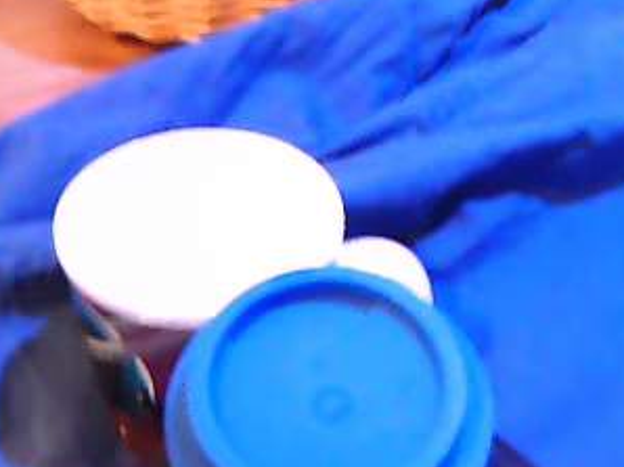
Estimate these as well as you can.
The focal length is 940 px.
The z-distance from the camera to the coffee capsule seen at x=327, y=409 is 0.100 m.
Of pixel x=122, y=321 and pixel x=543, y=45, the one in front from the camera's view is pixel x=122, y=321.
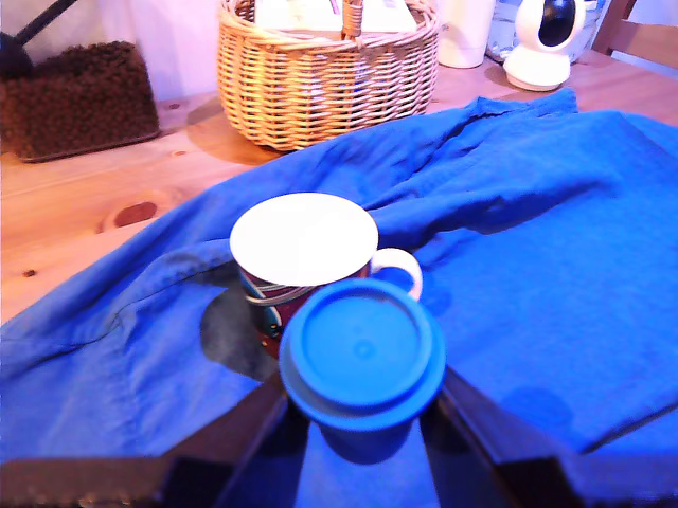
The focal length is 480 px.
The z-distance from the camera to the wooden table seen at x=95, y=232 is 0.389 m.
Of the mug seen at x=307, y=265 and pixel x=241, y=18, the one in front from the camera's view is the mug seen at x=307, y=265.
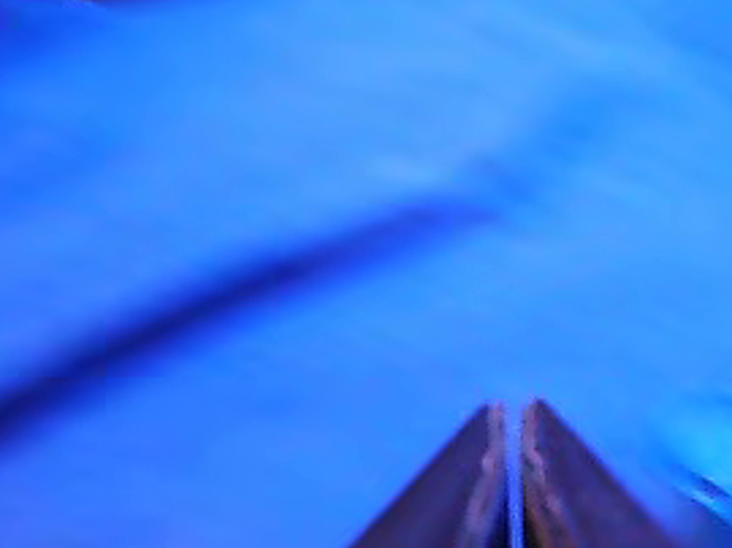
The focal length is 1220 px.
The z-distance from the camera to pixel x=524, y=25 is 0.498 m.
